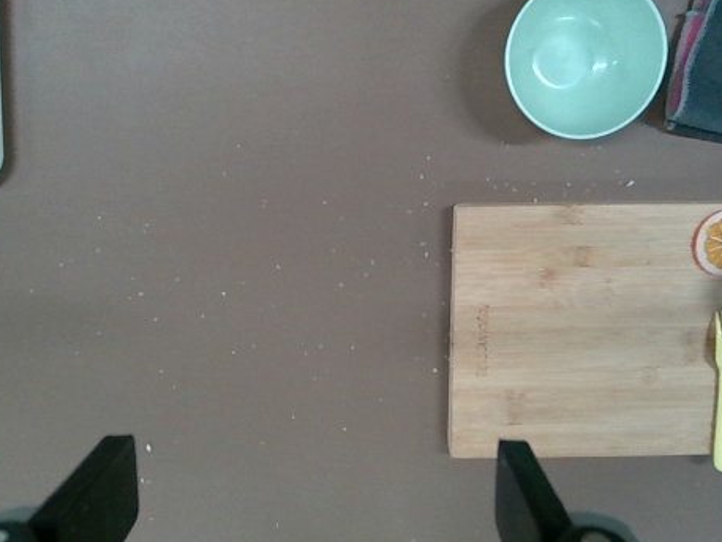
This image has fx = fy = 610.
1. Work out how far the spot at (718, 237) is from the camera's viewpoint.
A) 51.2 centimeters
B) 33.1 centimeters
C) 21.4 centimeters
A
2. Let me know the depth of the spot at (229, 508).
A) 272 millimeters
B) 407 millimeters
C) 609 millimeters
C
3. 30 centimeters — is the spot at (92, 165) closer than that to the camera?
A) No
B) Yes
A
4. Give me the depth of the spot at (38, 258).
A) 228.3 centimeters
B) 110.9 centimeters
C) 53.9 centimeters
C
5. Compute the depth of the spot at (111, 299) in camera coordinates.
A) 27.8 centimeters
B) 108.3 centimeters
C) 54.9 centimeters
C
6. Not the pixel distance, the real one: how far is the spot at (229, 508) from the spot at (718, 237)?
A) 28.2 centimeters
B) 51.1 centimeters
B
